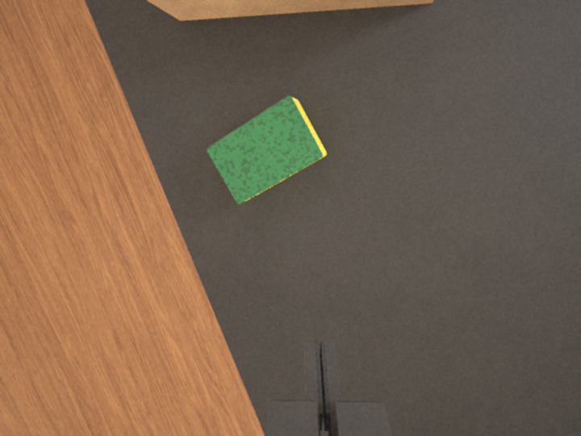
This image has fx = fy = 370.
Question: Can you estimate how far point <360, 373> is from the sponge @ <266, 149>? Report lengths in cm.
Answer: about 24.5 cm

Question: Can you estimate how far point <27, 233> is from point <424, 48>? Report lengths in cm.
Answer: about 156.3 cm

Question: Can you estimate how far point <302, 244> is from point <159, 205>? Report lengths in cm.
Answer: about 99.4 cm

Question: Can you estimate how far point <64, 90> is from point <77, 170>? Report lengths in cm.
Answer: about 26.9 cm

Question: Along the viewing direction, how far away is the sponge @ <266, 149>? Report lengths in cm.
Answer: about 31.5 cm

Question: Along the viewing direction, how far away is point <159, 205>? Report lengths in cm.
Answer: about 124.2 cm

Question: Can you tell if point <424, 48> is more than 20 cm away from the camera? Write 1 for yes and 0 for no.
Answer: 1

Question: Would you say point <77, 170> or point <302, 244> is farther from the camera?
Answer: point <77, 170>

